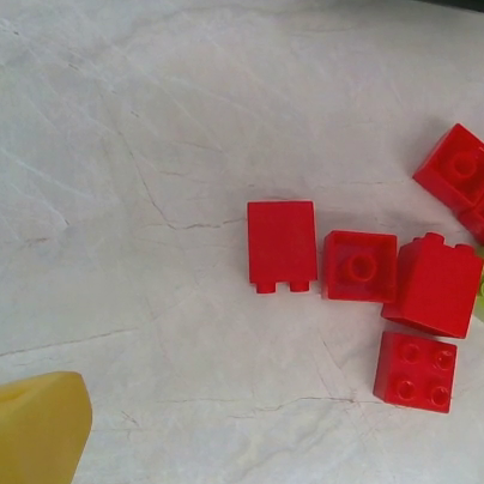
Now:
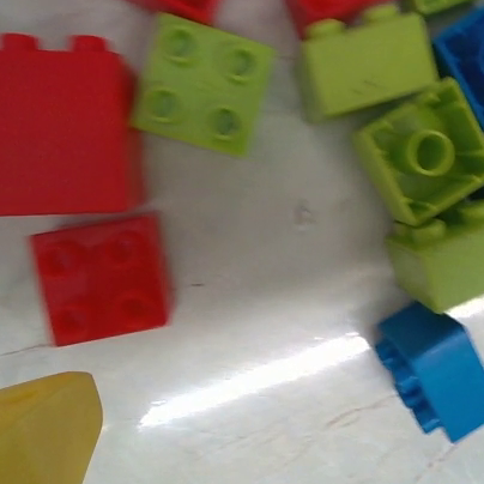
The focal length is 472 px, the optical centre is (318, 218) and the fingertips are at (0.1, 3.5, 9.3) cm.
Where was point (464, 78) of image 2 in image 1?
out of view
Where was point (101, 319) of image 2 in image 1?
[419, 395]
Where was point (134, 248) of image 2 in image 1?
[451, 361]
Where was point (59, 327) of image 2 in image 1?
[399, 391]
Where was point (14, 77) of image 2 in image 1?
[436, 255]
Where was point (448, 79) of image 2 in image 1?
out of view
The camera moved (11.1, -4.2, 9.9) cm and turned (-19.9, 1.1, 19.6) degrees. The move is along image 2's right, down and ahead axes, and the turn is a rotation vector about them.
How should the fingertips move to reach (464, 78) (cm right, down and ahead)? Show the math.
Same point in image 1: out of view, so can't triangulate
Estimated depth ≈ 13.8 cm
Right of the camera = (x − centre x) × depth ÷ focal length = (464 − 318) × 13.8 ÷ 472 = 4.3 cm
Down from the camera = (y − centre y) × depth ÷ focal length = (78 − 218) × 13.8 ÷ 472 = -4.1 cm
From the fingertips = (right, down, depth) − fingertips = (4.3, -4.1, 13.8) − (0.1, 3.5, 9.3) = (4.2, -7.6, 4.5) cm
Is that point where the fingertips would close? no
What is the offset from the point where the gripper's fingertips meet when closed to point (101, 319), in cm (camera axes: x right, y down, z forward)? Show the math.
Same point in image 1: (419, 395)
Lens distortion: small
Corrected for the turn = (419, 395) rotated by (19.9, -1.1, -19.6) degrees = (428, 187)
Parallax in x = 428 − 101 = 327 px
Pixels from centre = 428 − 318 = 110 px
Depth = (focal length × move right − pixels from centre × move ahead) ÷ parallax = (472 × 11.1 − 110 × 9.9) ÷ 327 = (5239.2 − 1089) ÷ 327 = 4150.2 ÷ 327 = 12.7 cm
Right of the camera = (x − centre x) × depth ÷ focal length = (101 − 318) × 12.7 ÷ 472 = -5.8 cm
Down from the camera = (y − centre y) × depth ÷ focal length = (319 − 218) × 12.7 ÷ 472 = 2.7 cm
From the fingertips = (right, down, depth) − fingertips = (-5.8, 2.7, 12.7) − (0.1, 3.5, 9.3) = (-5.9, -0.8, 3.4) cm
Is that point where the fingertips would close? no
